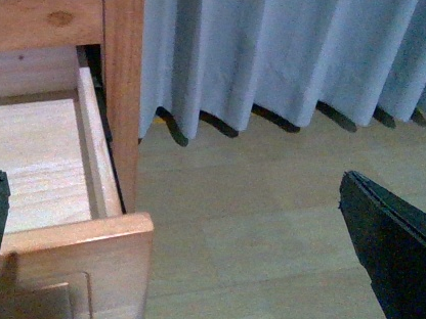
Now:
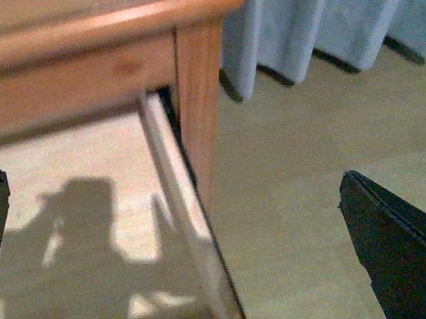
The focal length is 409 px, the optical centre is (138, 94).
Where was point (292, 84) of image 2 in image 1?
[234, 135]
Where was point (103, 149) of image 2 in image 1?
[34, 120]
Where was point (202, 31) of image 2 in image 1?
out of view
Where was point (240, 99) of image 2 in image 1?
[184, 142]
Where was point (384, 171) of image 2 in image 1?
[312, 218]
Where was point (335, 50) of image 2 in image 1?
[275, 106]
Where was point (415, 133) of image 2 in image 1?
hidden
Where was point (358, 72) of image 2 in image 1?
[296, 130]
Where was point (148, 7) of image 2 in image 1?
out of view
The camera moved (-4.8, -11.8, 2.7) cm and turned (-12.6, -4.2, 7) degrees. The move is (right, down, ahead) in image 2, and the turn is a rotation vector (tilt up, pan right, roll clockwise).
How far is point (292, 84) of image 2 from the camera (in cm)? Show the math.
Match in image 1: (234, 135)
Lens distortion: small
With the camera's turn undone = (234, 135) rotated by (12.6, 4.2, -7) degrees = (266, 31)
Shift in y = 31 - 84 = -53 px
Pixels from centre = 31 - 94 = -63 px
Depth = (focal length × move down - pixels from centre × move ahead) / shift = (409 × (-11.8) - (-63) × 2.7) / (-53) = (-4826.2 - (-170.1)) / (-53) = -4656.1 / (-53) = 87.9 cm
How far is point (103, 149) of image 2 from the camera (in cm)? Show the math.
Match in image 1: (34, 120)
Lens distortion: small
With the camera's turn undone = (34, 120) rotated by (12.6, 4.2, -7) degrees = (63, 41)
Shift in y = 41 - 149 = -108 px
Pixels from centre = 41 - 94 = -53 px
Depth = (focal length × move down - pixels from centre × move ahead) / shift = (409 × (-11.8) - (-53) × 2.7) / (-108) = (-4826.2 - (-143.1)) / (-108) = -4683.1 / (-108) = 43.4 cm
